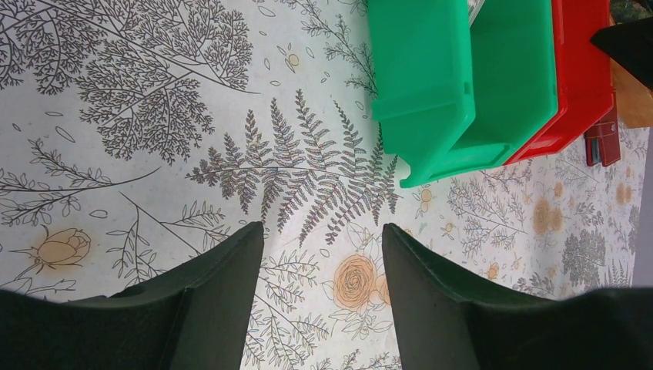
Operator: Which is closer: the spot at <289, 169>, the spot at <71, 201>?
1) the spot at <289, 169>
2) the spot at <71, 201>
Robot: 2
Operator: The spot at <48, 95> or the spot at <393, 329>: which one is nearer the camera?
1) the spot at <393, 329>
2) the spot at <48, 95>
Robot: 2
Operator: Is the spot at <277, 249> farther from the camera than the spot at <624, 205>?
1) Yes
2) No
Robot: 2
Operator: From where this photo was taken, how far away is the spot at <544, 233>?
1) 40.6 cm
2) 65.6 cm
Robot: 1
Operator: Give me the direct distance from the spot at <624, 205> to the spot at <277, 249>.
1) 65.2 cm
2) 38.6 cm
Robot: 1
